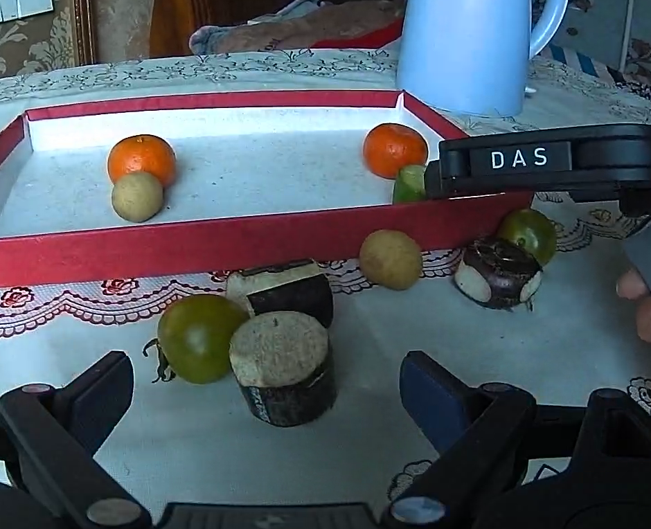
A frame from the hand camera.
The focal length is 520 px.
**Question:** please estimate depth for the green tomato @ [200, 338]
A: 18 centimeters B: 10 centimeters
**Answer:** A

**Question:** For point [604, 306] and point [436, 408], which is farther from the camera?
A: point [436, 408] B: point [604, 306]
**Answer:** B

**Question:** Point [69, 372] vs point [381, 79]: is the first one farther from the camera?
A: No B: Yes
**Answer:** A

**Question:** Give me the depth of point [291, 120].
A: 12 centimeters B: 22 centimeters C: 7 centimeters D: 41 centimeters
**Answer:** D

**Question:** how far away is point [489, 481] from the camera in this shot
A: 15 centimeters B: 33 centimeters C: 7 centimeters D: 3 centimeters
**Answer:** C

